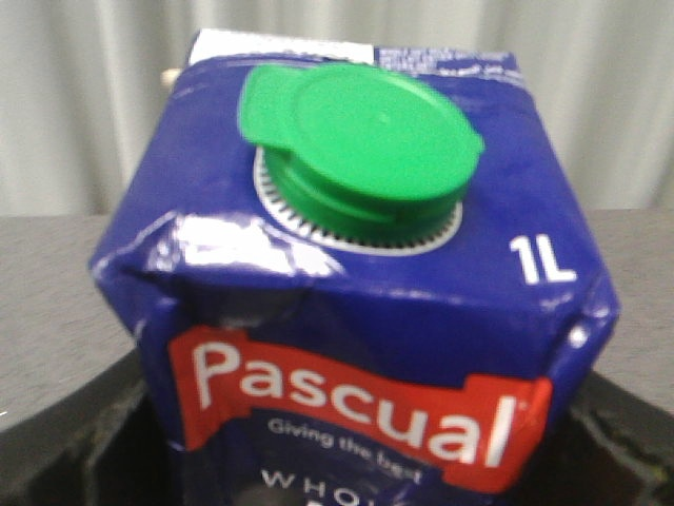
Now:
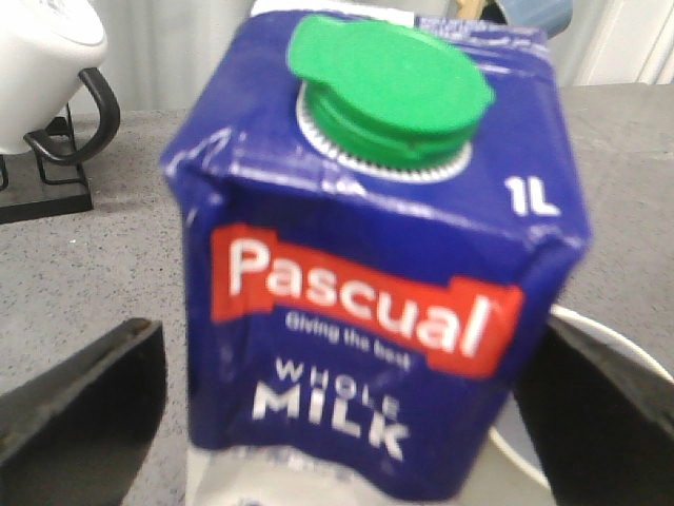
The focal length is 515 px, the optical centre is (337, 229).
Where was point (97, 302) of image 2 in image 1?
hidden
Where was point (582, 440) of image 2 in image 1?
out of view
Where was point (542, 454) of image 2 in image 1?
out of view
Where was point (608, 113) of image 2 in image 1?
out of view
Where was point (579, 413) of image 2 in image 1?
out of view
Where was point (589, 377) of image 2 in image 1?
on the gripper
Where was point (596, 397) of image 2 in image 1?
on the gripper
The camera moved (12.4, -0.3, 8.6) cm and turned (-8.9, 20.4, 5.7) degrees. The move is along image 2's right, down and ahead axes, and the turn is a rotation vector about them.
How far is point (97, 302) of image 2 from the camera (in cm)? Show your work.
In image 1: hidden, so can't triangulate
Depth by eye ≈ 31.0 cm
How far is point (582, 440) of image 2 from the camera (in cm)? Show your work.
In image 1: out of view, so can't triangulate
Depth by eye ≈ 8.1 cm
